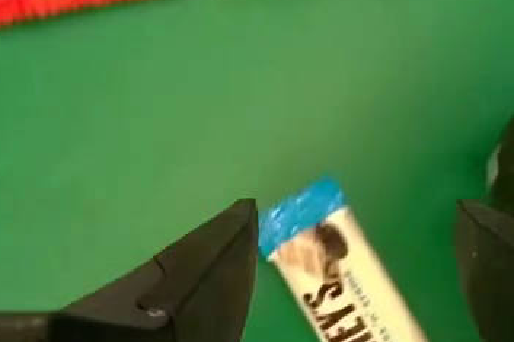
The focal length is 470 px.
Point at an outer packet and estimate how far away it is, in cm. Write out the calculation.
Position in the image: (313, 243)
Edge pixels: (316, 332), (392, 287)
Apparent size = √((392 − 316)² + (332 − 287)²) = 88 px
Physical size ≈ 2.9 cm
Distance = focal length × physical size / apparent size = 470 × 2.9 / 88 = 15.5 cm
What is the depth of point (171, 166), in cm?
16.8
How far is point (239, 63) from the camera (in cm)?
18.4
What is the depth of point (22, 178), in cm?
15.8
